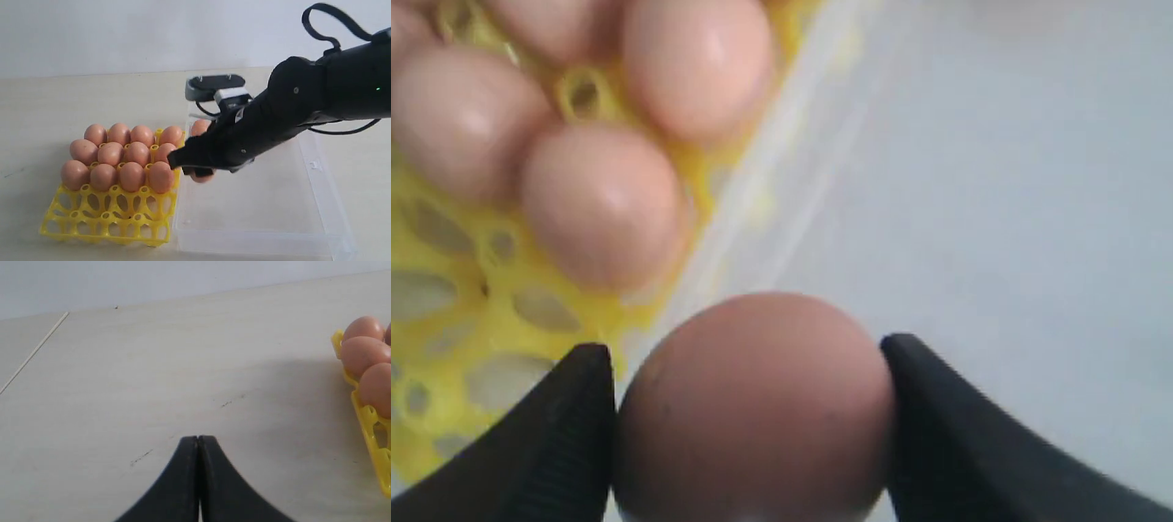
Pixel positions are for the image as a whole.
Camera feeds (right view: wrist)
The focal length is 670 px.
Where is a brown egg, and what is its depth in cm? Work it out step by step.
Pixel: (754, 440)
Edges: (620, 423), (892, 423)
Span in pixels = 892 - 620 = 272 px
Actual span: about 4.1 cm
Depth = focal length * actual span / span in pixels = 670 * 4.1 / 272 = 10.1 cm
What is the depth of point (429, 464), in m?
0.205
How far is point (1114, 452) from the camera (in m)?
0.192
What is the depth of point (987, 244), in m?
0.207
